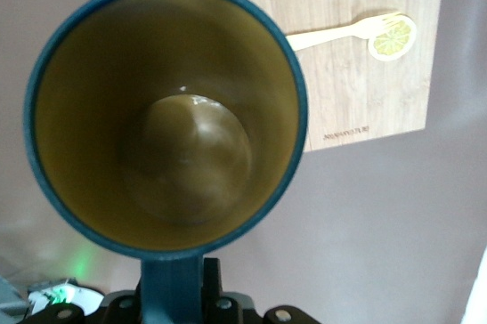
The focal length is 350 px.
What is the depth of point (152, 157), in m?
0.185
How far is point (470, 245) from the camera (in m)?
0.751
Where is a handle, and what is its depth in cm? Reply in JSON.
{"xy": [171, 282], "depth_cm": 11.0}
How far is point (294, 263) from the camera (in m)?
0.823
